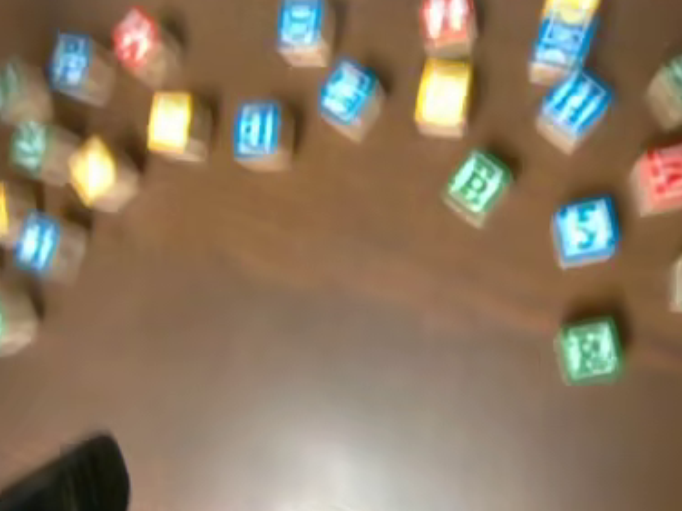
Could you estimate how far pixel (624, 13) is from the camera? I need it in centimeters. Roughly is fine. 36 cm
Estimate the real-world distance between pixel (624, 13) and pixel (572, 363). I need it in centimeters. Roughly is fine. 23 cm
I need to know which of pixel (438, 258) and pixel (15, 272) is farther from the camera. pixel (15, 272)
Which would the camera see as farther away: pixel (428, 2) or pixel (131, 40)? pixel (131, 40)
Between pixel (378, 464) and pixel (572, 363), what's closest to the camera? pixel (572, 363)
